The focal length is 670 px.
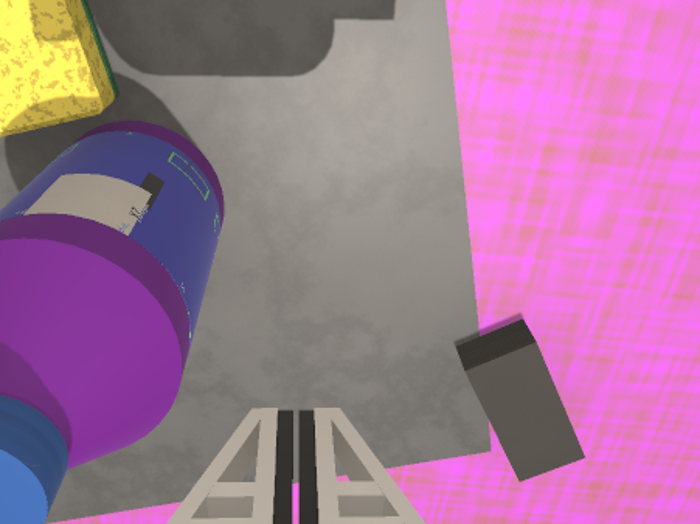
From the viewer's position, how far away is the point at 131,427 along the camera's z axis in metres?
0.16

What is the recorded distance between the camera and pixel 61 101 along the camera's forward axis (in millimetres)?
216

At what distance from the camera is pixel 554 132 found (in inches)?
10.24

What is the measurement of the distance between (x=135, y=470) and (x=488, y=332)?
0.595ft

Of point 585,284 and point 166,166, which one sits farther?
point 585,284

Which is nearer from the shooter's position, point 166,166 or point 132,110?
point 166,166

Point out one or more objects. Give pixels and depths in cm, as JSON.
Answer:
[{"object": "bottle", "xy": [56, 334], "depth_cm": 14.2}, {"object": "block", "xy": [520, 400], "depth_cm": 29.2}]

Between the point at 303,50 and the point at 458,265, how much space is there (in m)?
0.11

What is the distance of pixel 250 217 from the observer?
266 millimetres

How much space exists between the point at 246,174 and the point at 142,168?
58 mm

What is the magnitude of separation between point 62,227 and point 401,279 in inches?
6.12

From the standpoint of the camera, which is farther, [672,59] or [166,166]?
[672,59]

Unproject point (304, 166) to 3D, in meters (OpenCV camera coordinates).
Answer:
(-0.018, -0.037, 0.258)

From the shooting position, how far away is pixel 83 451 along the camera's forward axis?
5.80 inches

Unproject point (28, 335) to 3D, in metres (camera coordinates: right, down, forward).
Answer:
(-0.069, 0.016, 0.139)

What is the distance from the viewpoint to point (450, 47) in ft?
0.80

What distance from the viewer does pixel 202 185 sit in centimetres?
23.3

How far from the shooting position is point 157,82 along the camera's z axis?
0.789 ft
